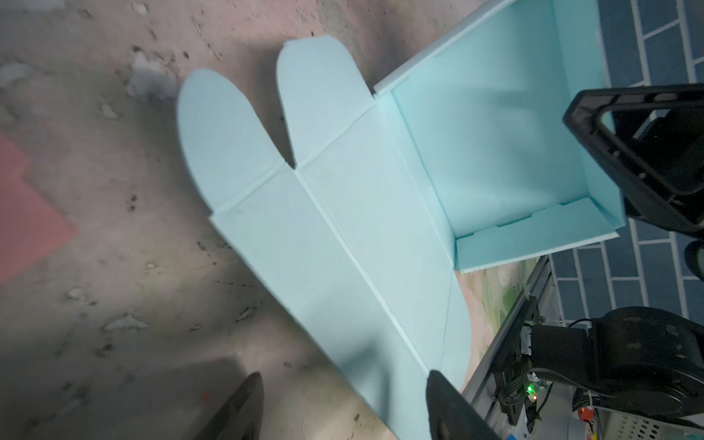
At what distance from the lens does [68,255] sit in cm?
7.2

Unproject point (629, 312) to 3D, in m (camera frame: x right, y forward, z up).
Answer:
(0.302, 0.259, -0.069)

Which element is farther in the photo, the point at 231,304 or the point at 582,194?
the point at 582,194

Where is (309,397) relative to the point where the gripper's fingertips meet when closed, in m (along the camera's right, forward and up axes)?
(-0.015, 0.024, -0.019)

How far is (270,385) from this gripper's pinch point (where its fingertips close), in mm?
33

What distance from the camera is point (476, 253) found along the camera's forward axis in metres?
0.222

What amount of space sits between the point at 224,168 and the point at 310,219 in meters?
0.034

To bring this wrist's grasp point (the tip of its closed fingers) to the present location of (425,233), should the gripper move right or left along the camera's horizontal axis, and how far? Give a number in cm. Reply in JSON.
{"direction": "right", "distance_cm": 6.3}

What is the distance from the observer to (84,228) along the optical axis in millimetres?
75

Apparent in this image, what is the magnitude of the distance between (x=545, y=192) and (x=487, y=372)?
178mm

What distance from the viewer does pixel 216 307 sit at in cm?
9.6

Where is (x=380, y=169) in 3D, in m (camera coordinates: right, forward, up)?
(0.023, 0.151, 0.040)

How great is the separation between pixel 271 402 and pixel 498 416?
278mm

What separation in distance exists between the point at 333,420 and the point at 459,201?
189 millimetres

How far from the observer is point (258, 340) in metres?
0.106

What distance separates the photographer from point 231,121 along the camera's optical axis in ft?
0.258

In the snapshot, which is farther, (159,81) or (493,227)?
(493,227)

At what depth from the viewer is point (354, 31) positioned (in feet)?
0.575

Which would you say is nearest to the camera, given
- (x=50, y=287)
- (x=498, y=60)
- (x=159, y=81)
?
(x=50, y=287)

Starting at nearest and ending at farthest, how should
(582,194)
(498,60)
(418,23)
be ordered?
(498,60), (582,194), (418,23)

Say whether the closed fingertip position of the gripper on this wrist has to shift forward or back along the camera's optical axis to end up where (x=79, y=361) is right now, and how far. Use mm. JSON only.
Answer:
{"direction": "back", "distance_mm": 23}

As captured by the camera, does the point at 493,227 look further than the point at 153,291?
Yes

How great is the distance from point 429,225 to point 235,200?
0.157 metres

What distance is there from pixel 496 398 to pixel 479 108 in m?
0.270

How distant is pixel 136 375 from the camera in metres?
0.079

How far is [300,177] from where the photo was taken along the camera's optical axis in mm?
97

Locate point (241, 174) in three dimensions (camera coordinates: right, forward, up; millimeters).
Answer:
(-32, 78, 19)
